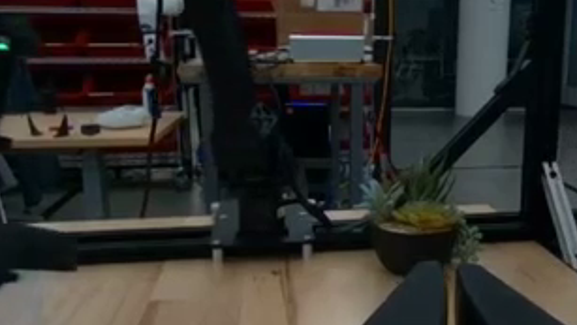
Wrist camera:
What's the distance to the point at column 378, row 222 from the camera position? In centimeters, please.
Roughly 68.5 centimeters
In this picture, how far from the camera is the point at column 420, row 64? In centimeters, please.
Roughly 516.1 centimeters
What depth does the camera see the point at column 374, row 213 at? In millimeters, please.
Roughly 691 millimeters
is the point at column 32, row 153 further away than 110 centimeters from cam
Yes
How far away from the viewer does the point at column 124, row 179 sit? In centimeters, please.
Roughly 323.0 centimeters
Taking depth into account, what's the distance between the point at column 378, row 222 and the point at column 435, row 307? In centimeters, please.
Roughly 61.1 centimeters
